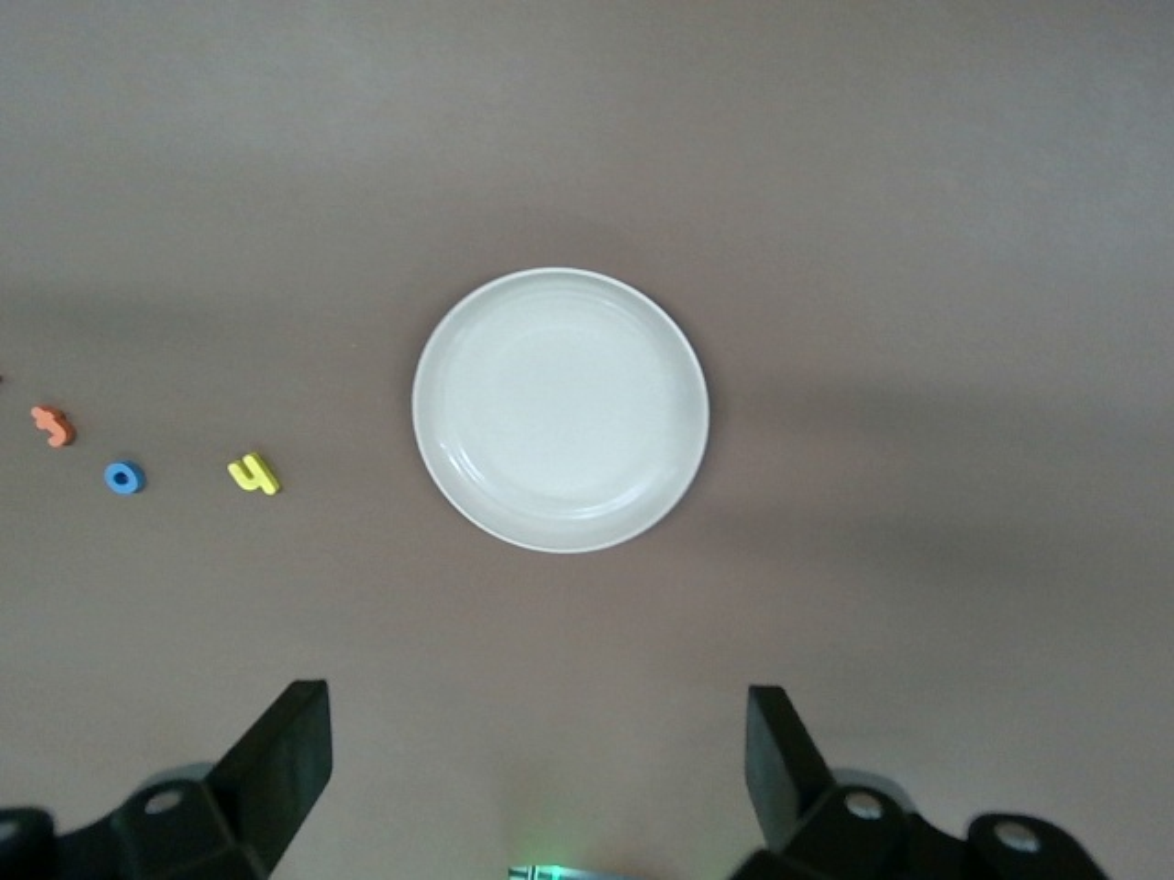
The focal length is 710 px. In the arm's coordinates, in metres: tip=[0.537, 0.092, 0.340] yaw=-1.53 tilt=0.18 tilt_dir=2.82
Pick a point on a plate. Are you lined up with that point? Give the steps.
Plate: at (560, 404)
Spot straight below the gripper: (603, 388)
Gap right in the picture: about -0.029 m
Gap up in the picture: about -0.011 m
Picture right, in the arm's axes = (cos(yaw), sin(yaw)) = (cos(-1.53), sin(-1.53)) = (0.041, -0.999)
Picture up, in the arm's axes = (-sin(yaw), cos(yaw)) = (0.999, 0.041)
Move = gap right * picture right + gap up * picture up = -0.029 * (0.041, -0.999) + (-0.011) * (0.999, 0.041) = (-0.012, 0.029) m
Goal = tip + move = (0.537, 0.092) + (-0.012, 0.029) = (0.525, 0.121) m
Length of the move = sqrt((-0.012)^2 + 0.029^2) = 0.031 m
Lined up (within 0.02 m)? 0.031 >= 0.02, so no
